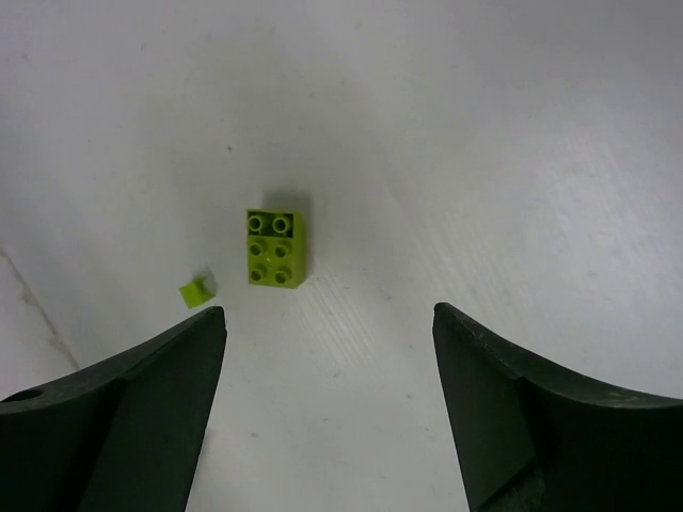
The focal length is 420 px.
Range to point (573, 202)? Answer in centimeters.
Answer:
About 22.9 cm.
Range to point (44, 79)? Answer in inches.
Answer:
About 11.6 in.
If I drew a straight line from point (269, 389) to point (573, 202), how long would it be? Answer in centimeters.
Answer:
About 23.2 cm.
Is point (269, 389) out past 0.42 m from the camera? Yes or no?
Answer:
No.
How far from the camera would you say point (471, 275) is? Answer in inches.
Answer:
About 9.9 in.
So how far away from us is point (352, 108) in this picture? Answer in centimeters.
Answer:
About 24.7 cm.
